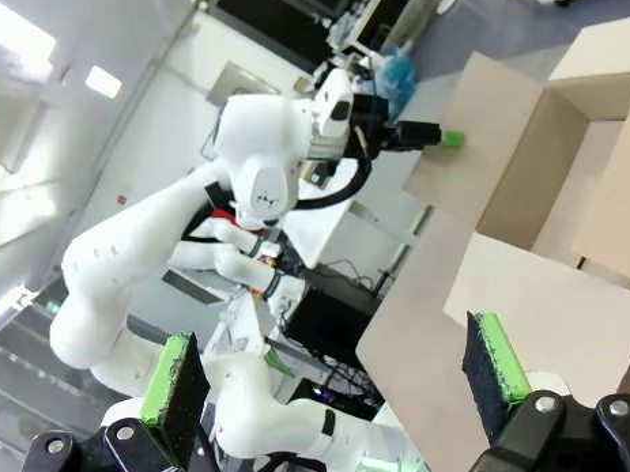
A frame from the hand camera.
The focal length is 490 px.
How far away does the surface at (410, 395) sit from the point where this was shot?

0.80m.

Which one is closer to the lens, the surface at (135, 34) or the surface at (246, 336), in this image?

The surface at (246, 336).

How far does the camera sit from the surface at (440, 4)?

4.52m.

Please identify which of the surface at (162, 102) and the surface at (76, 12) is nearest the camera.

The surface at (76, 12).

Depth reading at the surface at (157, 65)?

4.84m.

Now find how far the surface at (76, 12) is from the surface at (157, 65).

2.05m.

